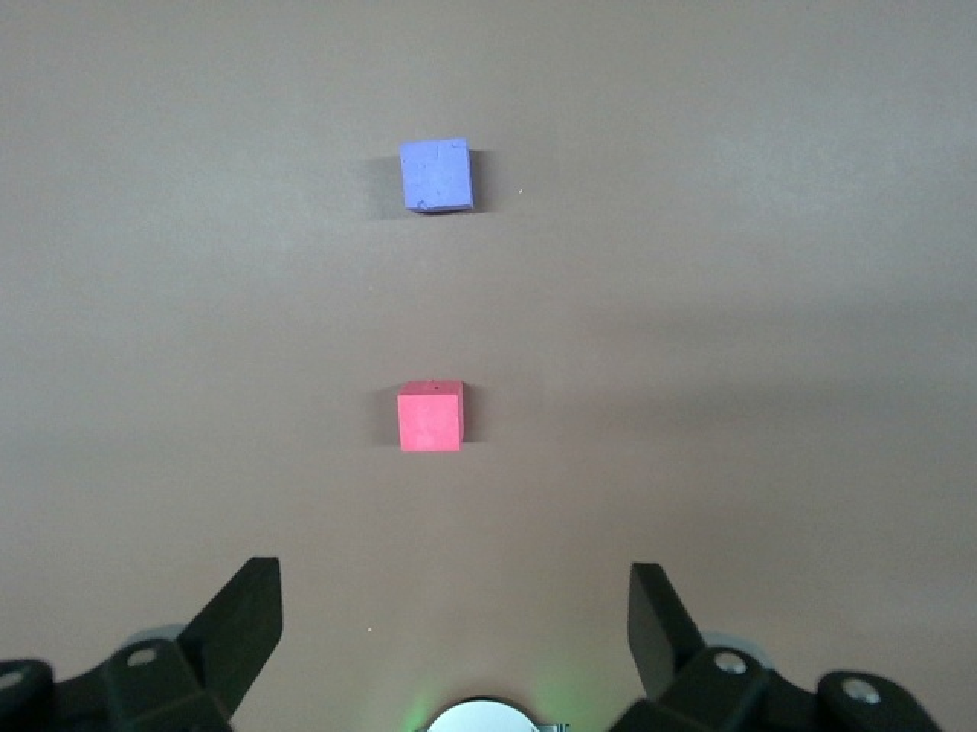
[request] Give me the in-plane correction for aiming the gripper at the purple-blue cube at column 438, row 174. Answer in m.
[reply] Adjust 0.040 m left and 0.209 m up.
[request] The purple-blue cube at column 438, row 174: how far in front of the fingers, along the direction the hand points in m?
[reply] The purple-blue cube at column 438, row 174: 0.394 m.
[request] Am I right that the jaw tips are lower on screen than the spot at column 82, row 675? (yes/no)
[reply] No.
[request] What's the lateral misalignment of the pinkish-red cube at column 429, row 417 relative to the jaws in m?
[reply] 0.053 m left, roughly.
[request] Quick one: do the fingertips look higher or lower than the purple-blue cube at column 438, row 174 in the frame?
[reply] The fingertips are lower in the frame.
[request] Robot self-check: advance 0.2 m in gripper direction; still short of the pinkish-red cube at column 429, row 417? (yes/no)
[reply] yes
